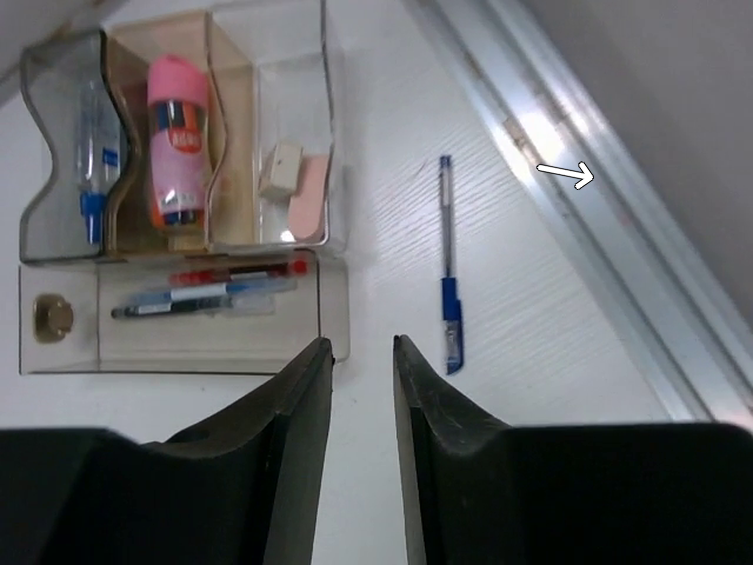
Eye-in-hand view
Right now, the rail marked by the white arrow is 9.3 in from the gripper tips.
